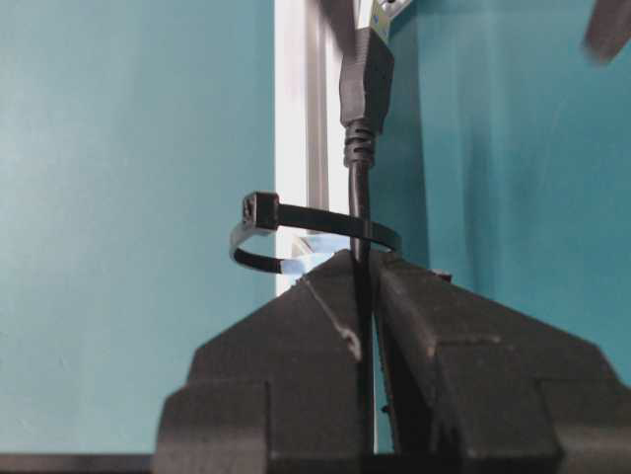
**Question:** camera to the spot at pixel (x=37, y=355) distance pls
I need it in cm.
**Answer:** Close to 22.1cm.

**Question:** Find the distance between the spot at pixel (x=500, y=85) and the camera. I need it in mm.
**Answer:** Close to 233mm.

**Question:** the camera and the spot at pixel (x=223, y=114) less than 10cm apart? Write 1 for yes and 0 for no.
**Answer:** 0

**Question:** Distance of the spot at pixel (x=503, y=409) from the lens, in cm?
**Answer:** Estimated at 7.1cm.

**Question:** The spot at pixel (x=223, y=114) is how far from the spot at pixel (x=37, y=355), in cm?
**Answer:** Roughly 10.8cm.

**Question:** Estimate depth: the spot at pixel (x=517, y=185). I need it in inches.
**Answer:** Around 8.8in.

